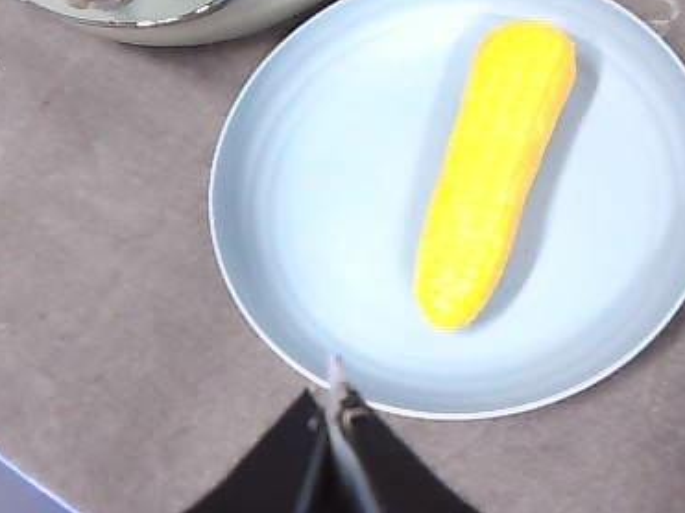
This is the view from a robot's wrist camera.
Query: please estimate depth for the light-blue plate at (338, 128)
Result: 14.6 inches.
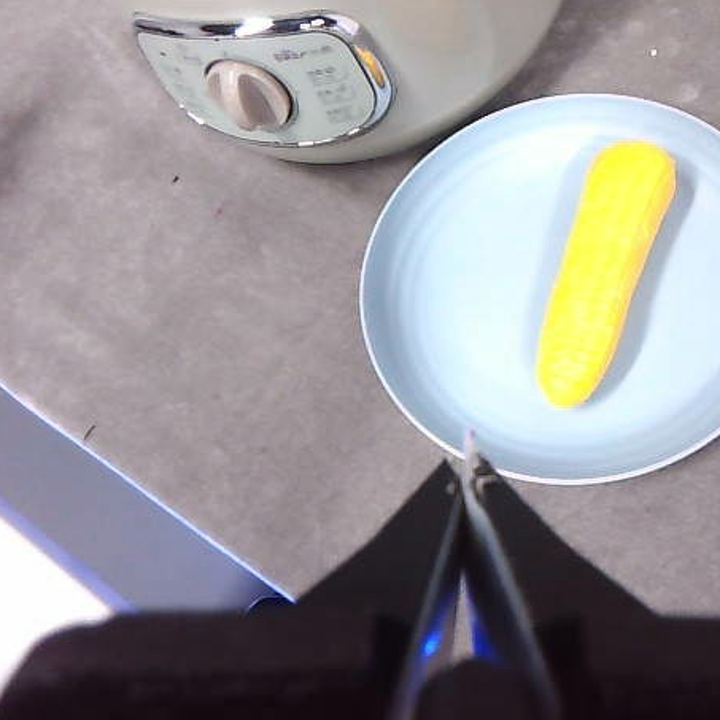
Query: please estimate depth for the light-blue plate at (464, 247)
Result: 14.5 inches.
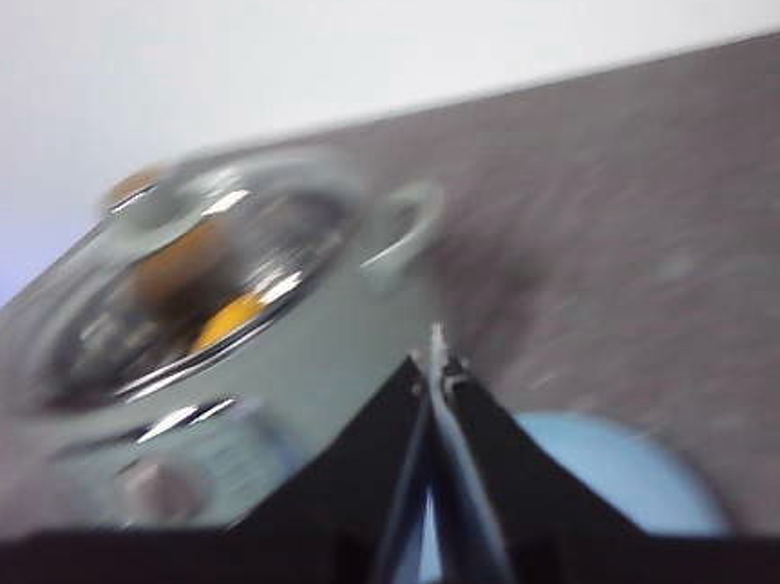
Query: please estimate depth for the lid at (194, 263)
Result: 22.4 inches.
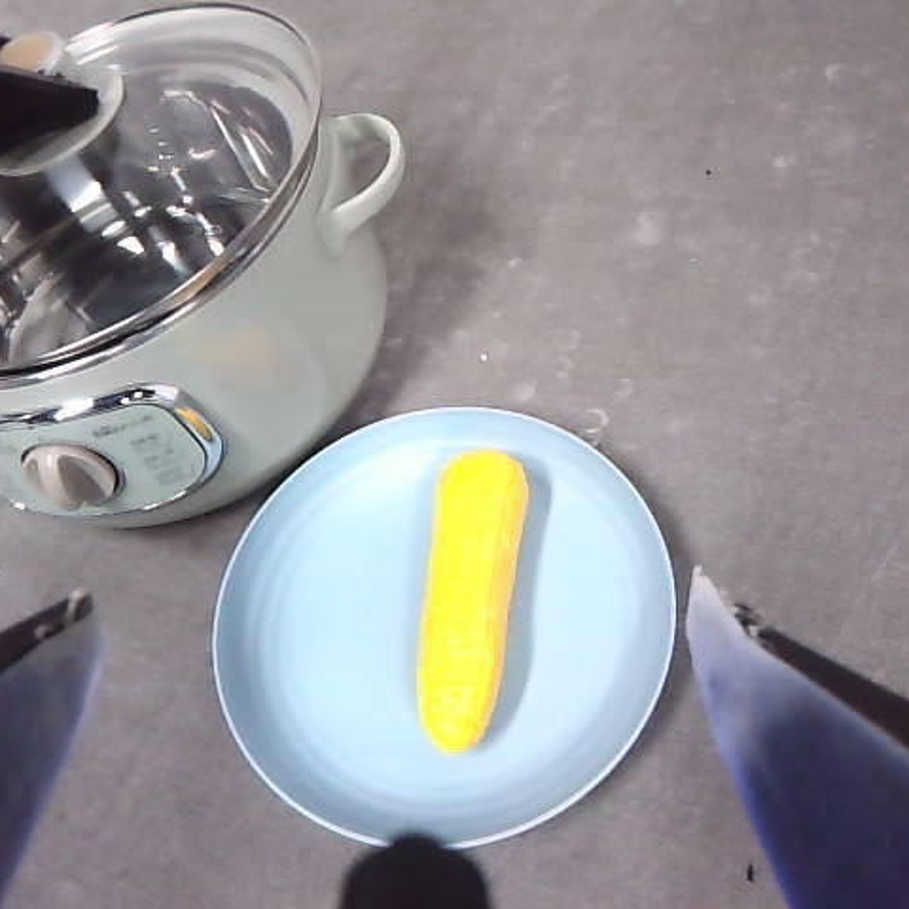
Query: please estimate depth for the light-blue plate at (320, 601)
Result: 15.7 inches.
